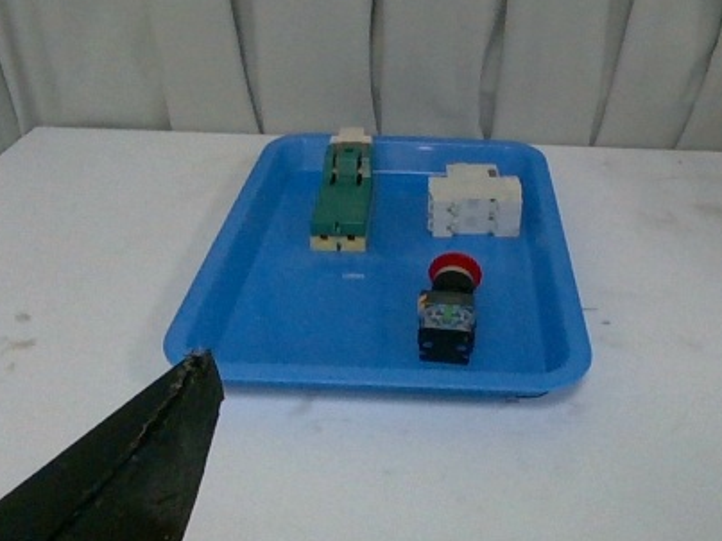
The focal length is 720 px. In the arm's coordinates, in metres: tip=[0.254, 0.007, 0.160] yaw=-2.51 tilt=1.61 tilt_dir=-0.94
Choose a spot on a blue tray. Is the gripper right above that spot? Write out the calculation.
Blue tray: at (292, 316)
Going straight down, the gripper lands: below the image
Offset right in the image ≈ -0.097 m
Offset up in the image ≈ 0.331 m
Image right, in the arm's axes = (cos(yaw), sin(yaw)) = (cos(-2.51), sin(-2.51)) = (-0.807, -0.590)
Image up, in the arm's axes = (-sin(yaw), cos(yaw)) = (0.590, -0.807)
Move = offset right * image right + offset up * image up = -0.097 * (-0.807, -0.590) + 0.331 * (0.590, -0.807) = (0.274, -0.210) m
Goal = tip + move = (0.254, 0.007) + (0.274, -0.210) = (0.528, -0.203) m
Length of the move = sqrt(0.274^2 + (-0.210)^2) = 0.345 m
Lined up (within 0.02 m)? 0.345 >= 0.02, so no
